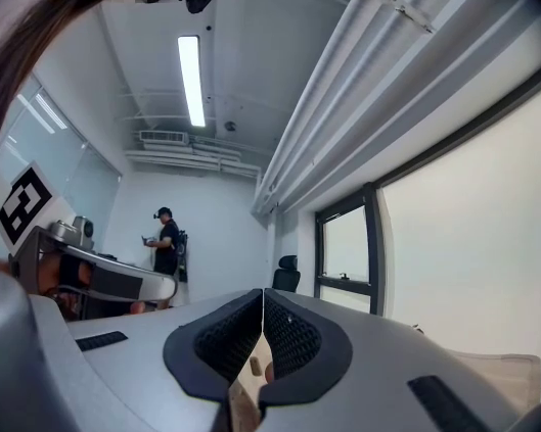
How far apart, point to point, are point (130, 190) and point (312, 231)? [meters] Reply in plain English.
Measured point to point, point (130, 190) and point (312, 231) are 3.61 m apart.
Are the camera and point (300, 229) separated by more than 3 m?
No.
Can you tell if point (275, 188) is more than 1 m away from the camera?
Yes.
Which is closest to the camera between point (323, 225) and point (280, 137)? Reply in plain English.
Between point (323, 225) and point (280, 137), the lens is nearest to point (323, 225).
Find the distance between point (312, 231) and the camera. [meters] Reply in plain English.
The range from the camera to point (312, 231) is 2.04 m.
